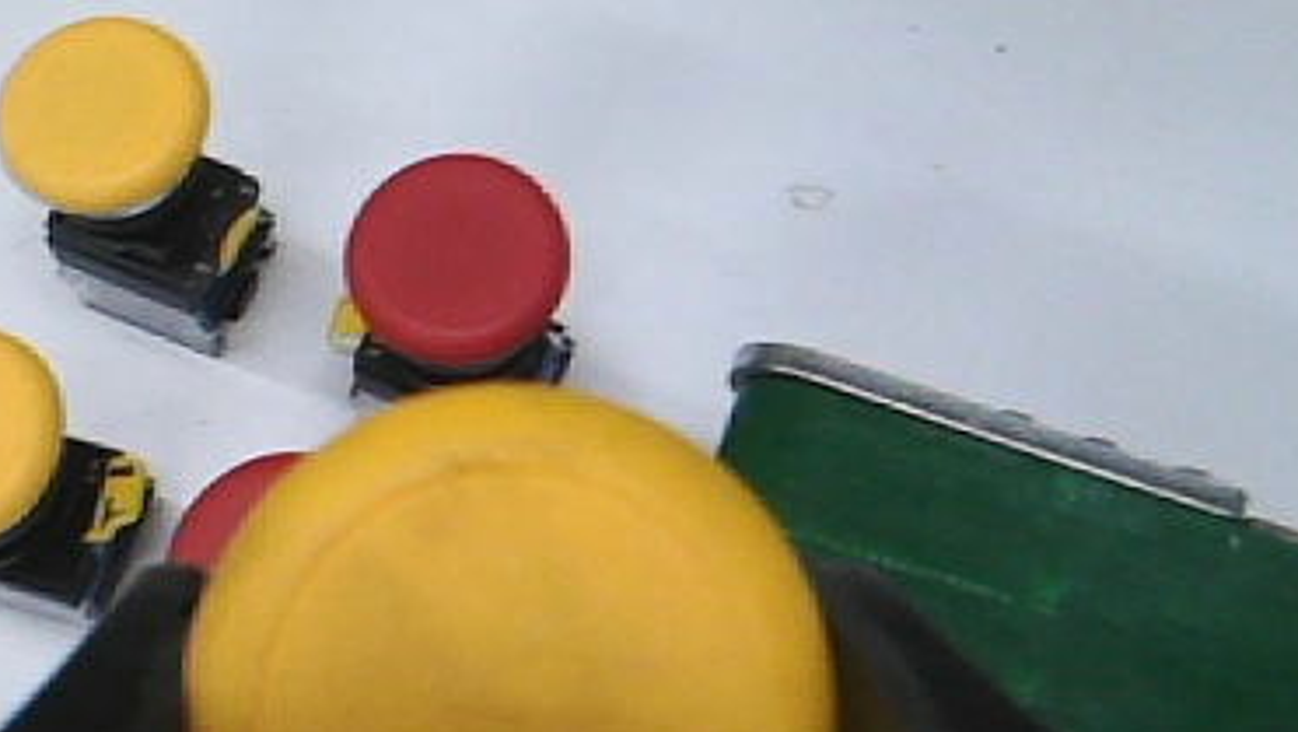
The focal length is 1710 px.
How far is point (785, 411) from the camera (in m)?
0.279
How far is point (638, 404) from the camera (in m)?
0.354
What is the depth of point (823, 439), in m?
0.276
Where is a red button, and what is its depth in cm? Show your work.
Pixel: (456, 264)
Endpoints: (344, 283), (567, 262)
Span in the image = √((567 − 344)² + (283 − 262)²) = 224 px
Actual span ≈ 3.7 cm
Depth = focal length × actual span ÷ span in the image = 1710 × 3.7 ÷ 224 = 28.2 cm
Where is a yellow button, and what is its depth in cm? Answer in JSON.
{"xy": [512, 712], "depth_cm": 10.0}
